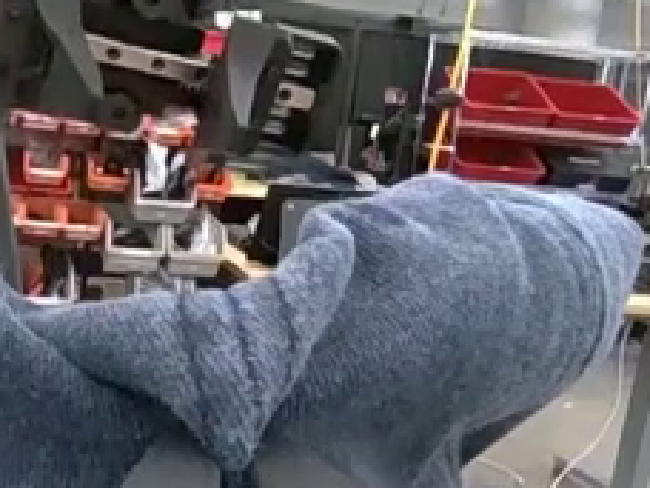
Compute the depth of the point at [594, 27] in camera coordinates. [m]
6.177 m

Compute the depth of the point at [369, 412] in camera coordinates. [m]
0.116 m

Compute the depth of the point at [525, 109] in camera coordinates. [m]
5.421 m

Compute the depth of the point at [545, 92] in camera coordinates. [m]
5.545 m

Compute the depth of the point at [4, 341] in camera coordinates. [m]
0.106 m

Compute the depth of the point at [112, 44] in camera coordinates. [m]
0.396 m

